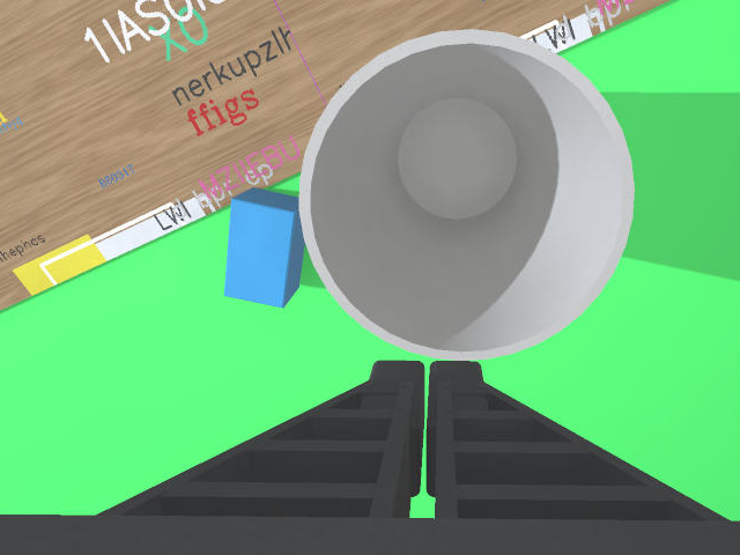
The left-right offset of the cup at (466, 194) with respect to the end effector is 15 millimeters right.
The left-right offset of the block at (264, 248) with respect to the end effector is 77 millimeters left.
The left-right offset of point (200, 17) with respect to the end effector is 102 millimeters left.
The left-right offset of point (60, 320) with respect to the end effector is 205 millimeters left.
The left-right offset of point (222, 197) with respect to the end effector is 105 millimeters left.
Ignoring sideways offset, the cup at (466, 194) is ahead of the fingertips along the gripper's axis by 145 millimeters.
